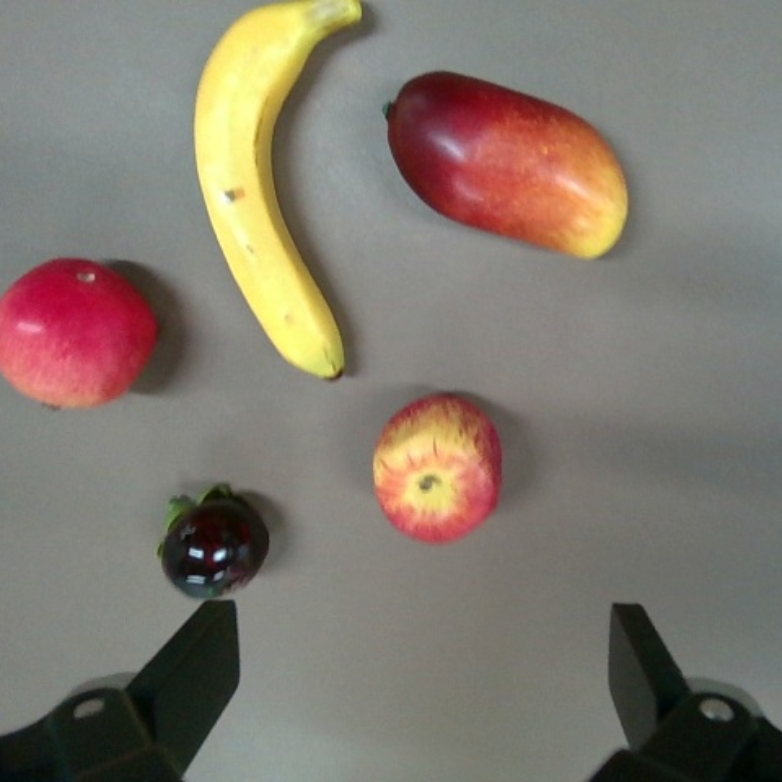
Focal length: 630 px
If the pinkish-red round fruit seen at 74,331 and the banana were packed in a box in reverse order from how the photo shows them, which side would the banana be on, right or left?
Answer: Left.
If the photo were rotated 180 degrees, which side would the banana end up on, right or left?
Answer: Right.
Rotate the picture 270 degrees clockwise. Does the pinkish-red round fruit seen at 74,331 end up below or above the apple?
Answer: Below.
